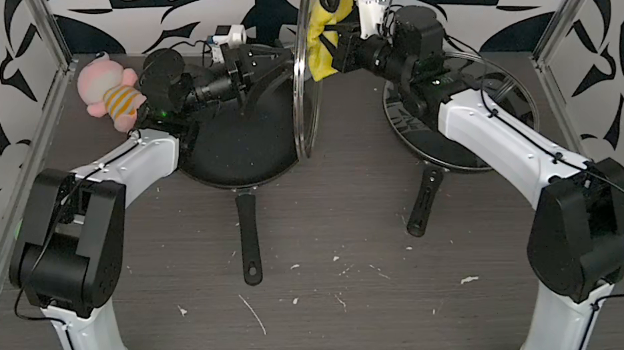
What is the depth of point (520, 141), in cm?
56.9
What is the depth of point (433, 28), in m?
0.665
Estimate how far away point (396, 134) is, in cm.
98.7
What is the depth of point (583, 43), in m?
1.131
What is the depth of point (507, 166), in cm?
57.3
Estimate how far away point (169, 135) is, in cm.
69.3
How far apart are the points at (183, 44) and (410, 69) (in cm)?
31.6
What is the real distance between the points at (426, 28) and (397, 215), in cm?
43.6
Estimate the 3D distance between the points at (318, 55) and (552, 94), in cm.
71.2
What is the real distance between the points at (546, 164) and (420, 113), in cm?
17.7
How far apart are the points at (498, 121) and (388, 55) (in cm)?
19.9
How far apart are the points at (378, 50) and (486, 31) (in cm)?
60.4
